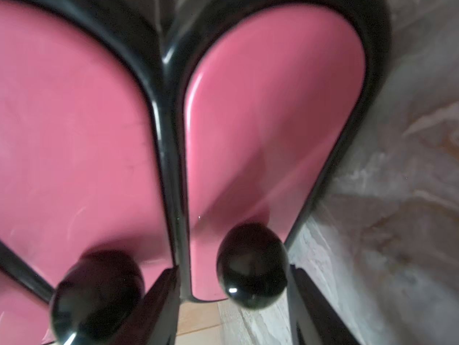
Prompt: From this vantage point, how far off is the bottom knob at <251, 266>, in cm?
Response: 8.9 centimetres

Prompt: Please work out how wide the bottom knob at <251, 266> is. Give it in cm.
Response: 2.6 centimetres

